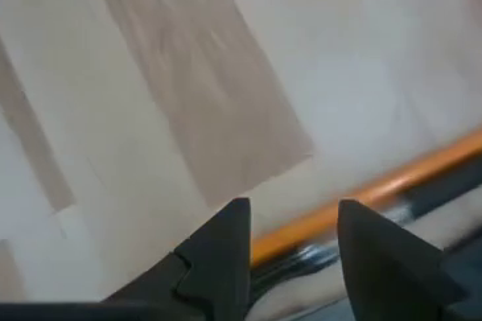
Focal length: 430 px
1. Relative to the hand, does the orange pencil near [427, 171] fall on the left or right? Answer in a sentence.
The orange pencil near [427, 171] is positioned to the gripper's right.
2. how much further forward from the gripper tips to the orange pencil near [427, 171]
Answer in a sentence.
Along the gripper's pointing direction, the orange pencil near [427, 171] lies ahead of the fingertips by 5.1 centimetres.
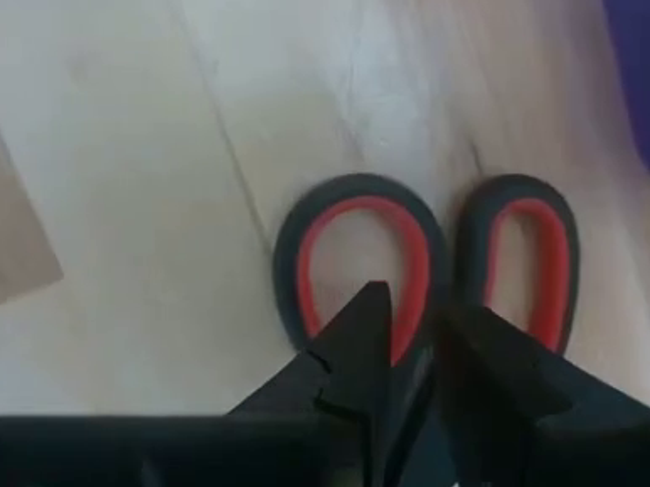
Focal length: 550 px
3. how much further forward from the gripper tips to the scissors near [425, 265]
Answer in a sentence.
Along the gripper's pointing direction, the scissors near [425, 265] lie ahead of the fingertips by 1.6 centimetres.
